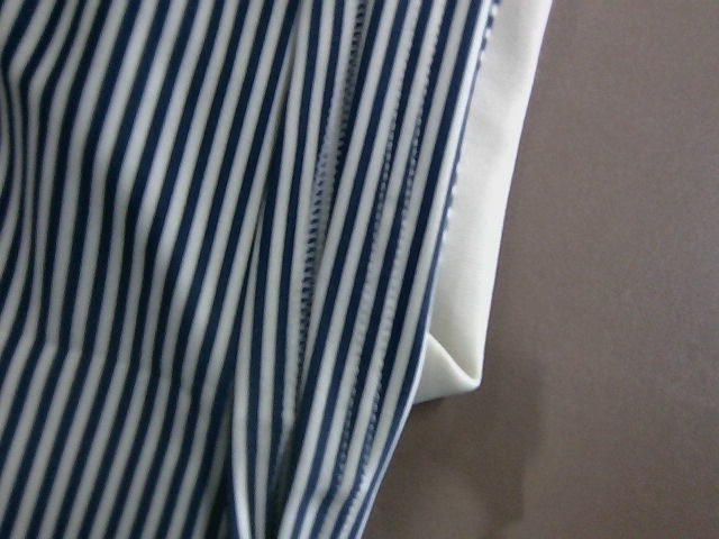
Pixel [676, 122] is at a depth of 17.3 cm.
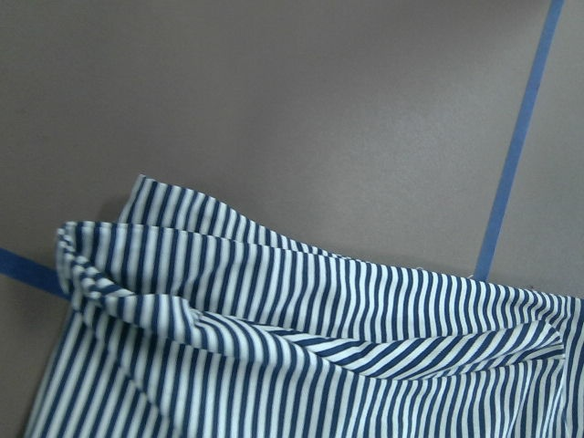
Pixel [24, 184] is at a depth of 19.6 cm.
